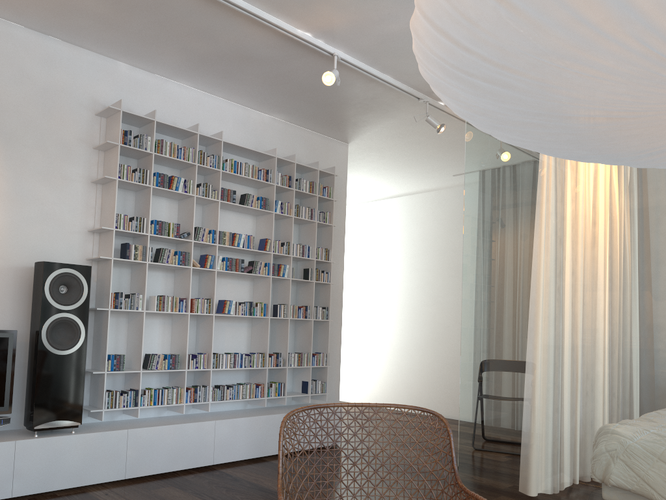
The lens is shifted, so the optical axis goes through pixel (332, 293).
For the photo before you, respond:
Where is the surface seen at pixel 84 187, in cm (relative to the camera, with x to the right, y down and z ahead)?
(-164, -69, 379)

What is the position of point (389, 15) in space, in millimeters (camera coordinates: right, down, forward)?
(324, -1576, 3272)

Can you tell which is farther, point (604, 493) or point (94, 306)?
point (94, 306)

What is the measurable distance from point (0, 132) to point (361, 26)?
2.25 meters

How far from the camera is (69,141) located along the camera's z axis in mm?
3728

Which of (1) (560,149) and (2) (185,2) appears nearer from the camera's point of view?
(1) (560,149)

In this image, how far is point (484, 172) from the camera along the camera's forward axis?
287 centimetres

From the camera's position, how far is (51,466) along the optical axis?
10.8ft

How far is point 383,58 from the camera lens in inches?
149

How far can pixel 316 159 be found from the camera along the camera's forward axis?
527 centimetres

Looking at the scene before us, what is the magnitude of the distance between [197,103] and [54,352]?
217cm

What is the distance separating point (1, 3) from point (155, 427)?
8.75ft

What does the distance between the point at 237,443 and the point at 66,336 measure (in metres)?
1.44

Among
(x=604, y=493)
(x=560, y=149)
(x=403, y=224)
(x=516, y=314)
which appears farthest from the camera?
(x=403, y=224)

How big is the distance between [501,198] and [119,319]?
2.63 meters

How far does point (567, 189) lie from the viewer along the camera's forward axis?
257 cm

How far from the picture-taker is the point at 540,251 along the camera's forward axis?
2.64 m

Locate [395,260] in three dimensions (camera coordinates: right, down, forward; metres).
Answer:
(0.81, -0.43, 7.51)

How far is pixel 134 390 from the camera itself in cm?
381

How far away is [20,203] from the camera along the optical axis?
11.5 ft

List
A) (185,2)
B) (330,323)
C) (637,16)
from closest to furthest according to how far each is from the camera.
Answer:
(637,16), (185,2), (330,323)

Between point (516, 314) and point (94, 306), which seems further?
point (94, 306)

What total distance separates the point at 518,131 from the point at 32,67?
3.36 m
